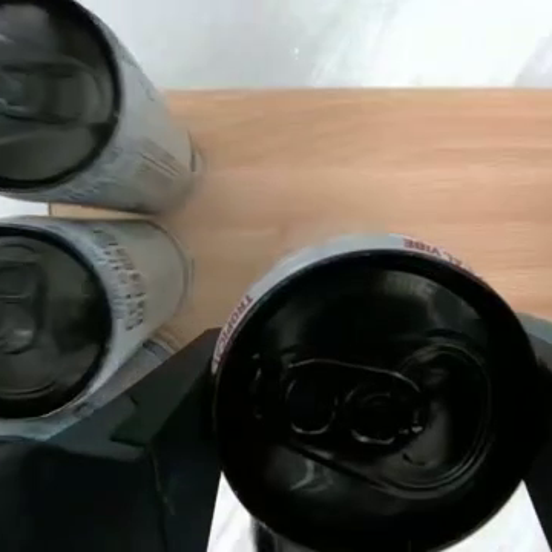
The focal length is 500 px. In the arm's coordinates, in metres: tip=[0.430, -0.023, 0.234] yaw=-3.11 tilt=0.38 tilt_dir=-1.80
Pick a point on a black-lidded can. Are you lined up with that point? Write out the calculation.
Black-lidded can: pixel (377, 419)
Spot straight below the gripper: (361, 362)
Offset right in the image ≈ -0.002 m
Offset up in the image ≈ -0.006 m
Image right, in the arm's axes = (cos(yaw), sin(yaw)) = (cos(-3.11), sin(-3.11)) = (-1.000, -0.032)
Image up, in the arm's axes = (-sin(yaw), cos(yaw)) = (0.032, -1.000)
Move = offset right × image right + offset up × image up = -0.002 × (-1.000, -0.032) + (-0.006) × (0.032, -1.000) = (0.002, 0.006) m
New position = tip + move = (0.430, -0.023) + (0.002, 0.006) = (0.432, -0.017) m
Length of the move = √(0.002² + 0.006²) = 0.006 m
Lined up (within 0.02 m)? 0.006 < 0.02, so yes
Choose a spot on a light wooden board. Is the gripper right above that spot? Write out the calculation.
Light wooden board: pixel (483, 170)
Spot straight below the gripper: (361, 362)
Offset right in the image ≈ 0.110 m
Offset up in the image ≈ 0.084 m
Image right, in the arm's axes = (cos(yaw), sin(yaw)) = (cos(-3.11), sin(-3.11)) = (-1.000, -0.032)
Image up, in the arm's axes = (-sin(yaw), cos(yaw)) = (0.032, -1.000)
Move = offset right × image right + offset up × image up = 0.110 × (-1.000, -0.032) + 0.084 × (0.032, -1.000) = (-0.107, -0.088) m
New position = tip + move = (0.430, -0.023) + (-0.107, -0.088) = (0.323, -0.111) m
Length of the move = √((-0.107)² + (-0.088)²) = 0.139 m
Lined up (within 0.02 m)? 0.139 ≥ 0.02, so no
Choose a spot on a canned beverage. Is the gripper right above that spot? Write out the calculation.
Canned beverage: pixel (43, 293)
Spot straight below the gripper: (361, 362)
Offset right in the image ≈ -0.080 m
Offset up in the image ≈ 0.014 m
Image right, in the arm's axes = (cos(yaw), sin(yaw)) = (cos(-3.11), sin(-3.11)) = (-1.000, -0.032)
Image up, in the arm's axes = (-sin(yaw), cos(yaw)) = (0.032, -1.000)
Move = offset right × image right + offset up × image up = -0.080 × (-1.000, -0.032) + 0.014 × (0.032, -1.000) = (0.080, -0.011) m
New position = tip + move = (0.430, -0.023) + (0.080, -0.011) = (0.510, -0.034) m
Length of the move = √(0.080² + (-0.011)²) = 0.081 m
Lined up (within 0.02 m)? 0.081 ≥ 0.02, so no
